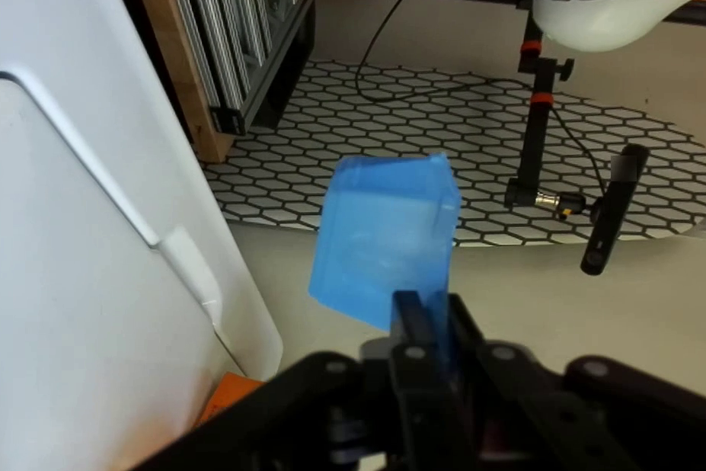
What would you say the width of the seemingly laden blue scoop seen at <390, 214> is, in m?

0.044

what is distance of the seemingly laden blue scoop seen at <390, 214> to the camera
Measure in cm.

17.4

